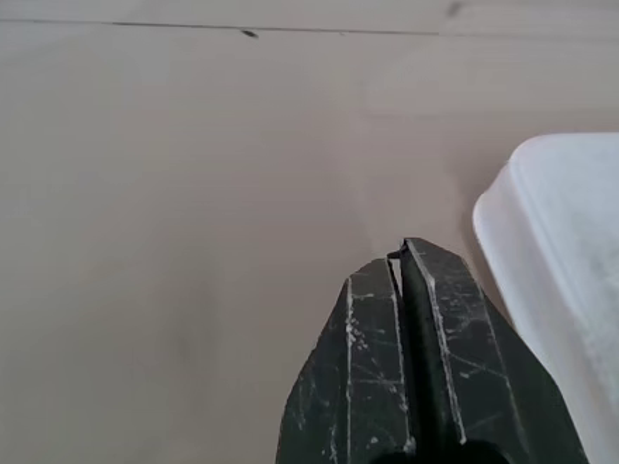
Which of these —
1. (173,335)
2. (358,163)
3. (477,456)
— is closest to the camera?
(477,456)

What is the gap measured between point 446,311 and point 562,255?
71 mm

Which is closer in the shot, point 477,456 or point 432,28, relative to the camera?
point 477,456

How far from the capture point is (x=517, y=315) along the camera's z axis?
13.7cm

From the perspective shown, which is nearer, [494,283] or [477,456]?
[477,456]

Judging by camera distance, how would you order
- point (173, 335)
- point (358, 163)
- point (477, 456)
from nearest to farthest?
point (477, 456) → point (173, 335) → point (358, 163)

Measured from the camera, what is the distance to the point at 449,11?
0.215m

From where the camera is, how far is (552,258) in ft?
0.412

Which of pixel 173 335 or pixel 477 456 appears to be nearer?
pixel 477 456

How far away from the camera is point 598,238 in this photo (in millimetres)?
127

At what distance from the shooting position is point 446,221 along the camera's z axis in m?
0.160

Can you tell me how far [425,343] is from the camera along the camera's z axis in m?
0.067

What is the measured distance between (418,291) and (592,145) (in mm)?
99

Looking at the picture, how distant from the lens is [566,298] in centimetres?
12.0

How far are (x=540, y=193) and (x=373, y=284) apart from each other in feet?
0.248

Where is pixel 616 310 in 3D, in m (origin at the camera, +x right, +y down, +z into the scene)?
(0.068, 0.017, 0.117)

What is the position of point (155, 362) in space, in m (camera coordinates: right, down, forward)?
(-0.033, 0.028, 0.120)

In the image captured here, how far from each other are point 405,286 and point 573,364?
62 millimetres

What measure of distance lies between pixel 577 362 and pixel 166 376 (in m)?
0.089

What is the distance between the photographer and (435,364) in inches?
2.45

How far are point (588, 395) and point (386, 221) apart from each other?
0.069 m

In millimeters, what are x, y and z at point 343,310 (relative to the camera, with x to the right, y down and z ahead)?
(5, 10, 74)

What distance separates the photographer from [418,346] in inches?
2.67
